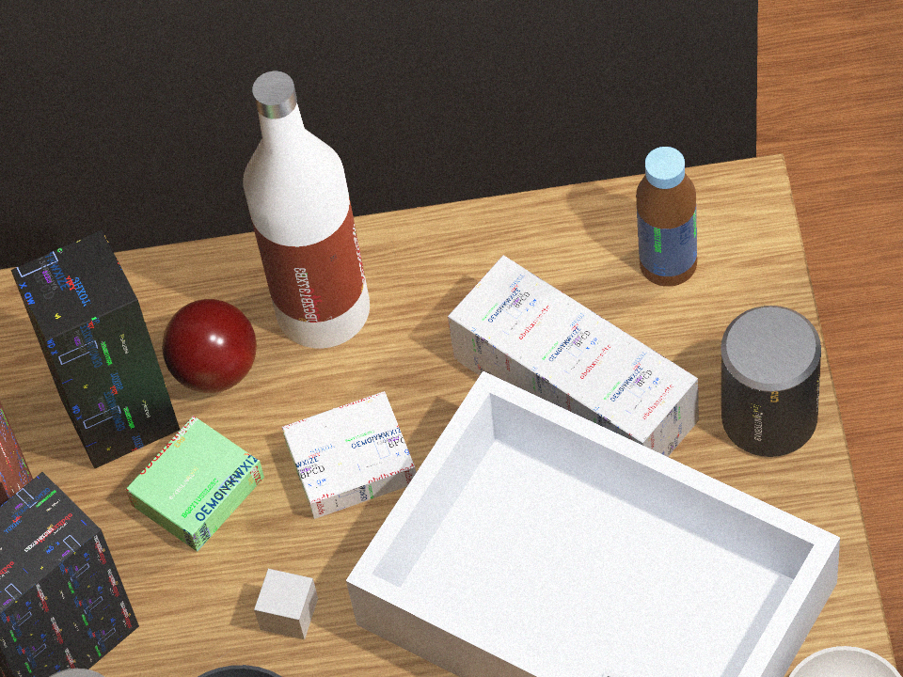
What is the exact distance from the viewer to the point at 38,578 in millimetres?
2117

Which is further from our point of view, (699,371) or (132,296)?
(699,371)

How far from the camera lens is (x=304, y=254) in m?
2.266

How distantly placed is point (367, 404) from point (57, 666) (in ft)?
1.029

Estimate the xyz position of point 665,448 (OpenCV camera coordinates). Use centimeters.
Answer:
(16.3, 8.4, 229.3)

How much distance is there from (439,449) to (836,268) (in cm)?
128.7

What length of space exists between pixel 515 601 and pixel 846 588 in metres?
0.246

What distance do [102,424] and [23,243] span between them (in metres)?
0.472

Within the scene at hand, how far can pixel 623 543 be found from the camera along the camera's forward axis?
227.1 cm

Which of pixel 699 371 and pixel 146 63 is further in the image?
pixel 146 63

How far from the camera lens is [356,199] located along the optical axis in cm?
273.5

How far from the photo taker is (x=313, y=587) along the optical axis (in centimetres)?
224.9

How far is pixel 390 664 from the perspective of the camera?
7.344 feet

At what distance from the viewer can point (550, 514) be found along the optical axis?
228.8 centimetres

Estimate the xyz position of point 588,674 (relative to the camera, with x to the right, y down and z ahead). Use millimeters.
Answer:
(101, 248, 2218)

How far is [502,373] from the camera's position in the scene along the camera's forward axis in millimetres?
2324

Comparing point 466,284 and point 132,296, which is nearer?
point 132,296
